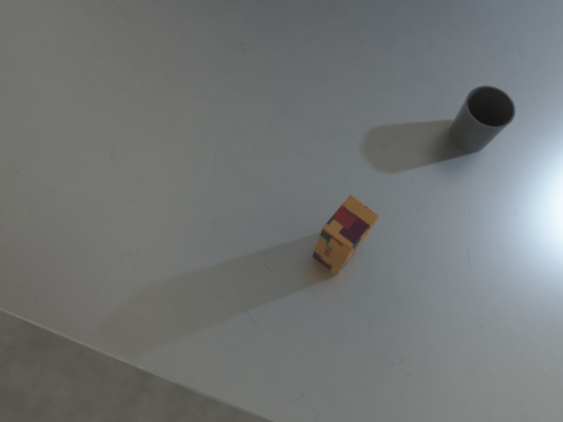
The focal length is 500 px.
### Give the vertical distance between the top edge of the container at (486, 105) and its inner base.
About 0.048m.

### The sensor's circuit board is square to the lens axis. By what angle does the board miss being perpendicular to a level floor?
About 68°.

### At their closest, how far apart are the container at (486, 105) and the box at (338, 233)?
About 0.146m.

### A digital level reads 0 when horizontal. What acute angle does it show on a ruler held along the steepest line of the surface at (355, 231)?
About 0°.

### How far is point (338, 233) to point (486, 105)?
About 0.229m.

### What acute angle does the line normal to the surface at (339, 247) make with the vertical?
About 89°.

